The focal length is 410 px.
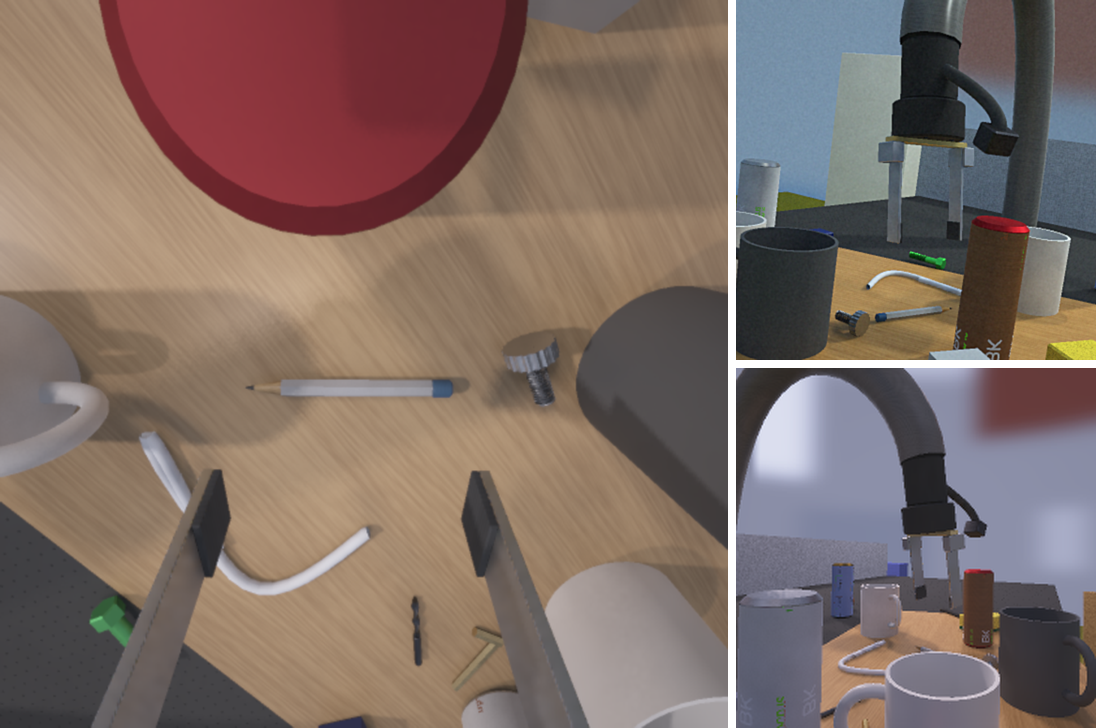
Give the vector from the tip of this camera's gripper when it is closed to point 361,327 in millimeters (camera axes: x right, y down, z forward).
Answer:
(4, -58, 71)

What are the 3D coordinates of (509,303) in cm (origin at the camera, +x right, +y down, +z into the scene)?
(7.0, -2.9, 19.7)

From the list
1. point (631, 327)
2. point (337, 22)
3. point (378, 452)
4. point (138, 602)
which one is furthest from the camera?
point (138, 602)

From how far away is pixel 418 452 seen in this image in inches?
8.86

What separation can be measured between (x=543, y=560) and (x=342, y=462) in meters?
0.141

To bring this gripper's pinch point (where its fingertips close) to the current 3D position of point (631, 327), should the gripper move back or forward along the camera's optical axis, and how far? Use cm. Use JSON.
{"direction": "forward", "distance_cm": 5.5}

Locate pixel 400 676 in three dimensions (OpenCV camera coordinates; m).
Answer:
(0.026, 0.217, 0.288)

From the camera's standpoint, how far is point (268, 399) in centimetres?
21.3

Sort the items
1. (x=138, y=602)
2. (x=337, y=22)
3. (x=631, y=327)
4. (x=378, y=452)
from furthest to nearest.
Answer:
(x=138, y=602)
(x=378, y=452)
(x=631, y=327)
(x=337, y=22)

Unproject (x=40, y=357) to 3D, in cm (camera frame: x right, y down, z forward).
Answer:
(-14.3, -0.3, 18.3)

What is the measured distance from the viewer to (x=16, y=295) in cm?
19.2

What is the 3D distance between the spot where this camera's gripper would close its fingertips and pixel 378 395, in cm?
8.0

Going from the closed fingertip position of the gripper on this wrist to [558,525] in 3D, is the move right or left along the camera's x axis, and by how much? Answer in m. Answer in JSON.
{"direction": "right", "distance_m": 0.120}

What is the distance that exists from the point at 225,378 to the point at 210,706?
10.15 inches

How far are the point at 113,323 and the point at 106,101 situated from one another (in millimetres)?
93

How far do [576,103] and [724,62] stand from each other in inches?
2.30

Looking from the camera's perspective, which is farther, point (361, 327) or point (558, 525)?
point (558, 525)

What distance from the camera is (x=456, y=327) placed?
0.200 meters

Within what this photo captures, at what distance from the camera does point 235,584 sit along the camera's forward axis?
0.256 metres

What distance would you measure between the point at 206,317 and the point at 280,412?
0.060 m

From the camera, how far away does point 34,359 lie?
0.180 meters

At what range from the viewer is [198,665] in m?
0.282

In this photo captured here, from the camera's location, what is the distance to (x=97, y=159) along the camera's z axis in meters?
0.173

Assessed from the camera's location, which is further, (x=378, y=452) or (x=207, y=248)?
(x=378, y=452)

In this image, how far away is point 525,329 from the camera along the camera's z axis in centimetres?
20.1

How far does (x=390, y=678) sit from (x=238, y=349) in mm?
256

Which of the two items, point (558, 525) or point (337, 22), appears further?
point (558, 525)
